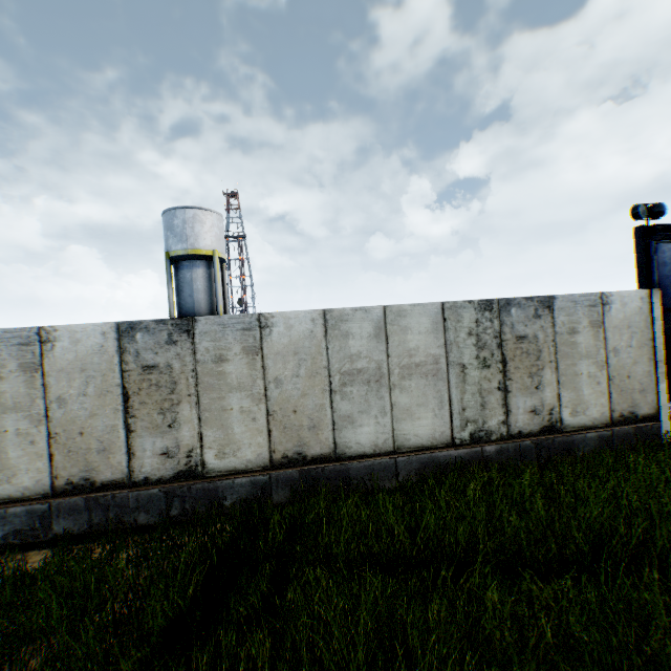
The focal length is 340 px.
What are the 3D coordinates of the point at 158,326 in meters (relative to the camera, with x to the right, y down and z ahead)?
(-3.18, -0.16, 6.04)

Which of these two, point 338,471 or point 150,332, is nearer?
point 150,332

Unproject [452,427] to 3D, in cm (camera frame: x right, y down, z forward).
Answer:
(238, 186, 682)

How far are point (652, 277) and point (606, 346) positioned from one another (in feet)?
22.0

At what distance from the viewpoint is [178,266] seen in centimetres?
2328

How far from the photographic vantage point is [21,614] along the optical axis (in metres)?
4.17

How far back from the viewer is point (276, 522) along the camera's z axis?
17.8ft

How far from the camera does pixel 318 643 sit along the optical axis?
2965 millimetres

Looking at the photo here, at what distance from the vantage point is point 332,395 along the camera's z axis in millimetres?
6477

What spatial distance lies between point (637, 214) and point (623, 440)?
898 cm

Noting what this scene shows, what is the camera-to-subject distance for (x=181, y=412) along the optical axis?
6.08 m

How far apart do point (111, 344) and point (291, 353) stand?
10.4ft

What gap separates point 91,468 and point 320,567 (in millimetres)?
4473

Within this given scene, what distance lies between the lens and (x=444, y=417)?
680cm

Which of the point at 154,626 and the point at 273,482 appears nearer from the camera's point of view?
the point at 154,626

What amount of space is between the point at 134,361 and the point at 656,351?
1085cm

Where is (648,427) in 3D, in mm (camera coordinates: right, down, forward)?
(6934, 2033, 7434)

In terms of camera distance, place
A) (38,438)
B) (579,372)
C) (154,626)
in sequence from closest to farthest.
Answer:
(154,626) → (38,438) → (579,372)

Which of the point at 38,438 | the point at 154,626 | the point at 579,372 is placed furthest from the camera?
the point at 579,372

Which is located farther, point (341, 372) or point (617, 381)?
point (617, 381)

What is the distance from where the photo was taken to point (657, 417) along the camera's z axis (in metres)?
7.52

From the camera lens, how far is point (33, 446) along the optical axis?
5.73 m

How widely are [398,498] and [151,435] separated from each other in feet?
14.7
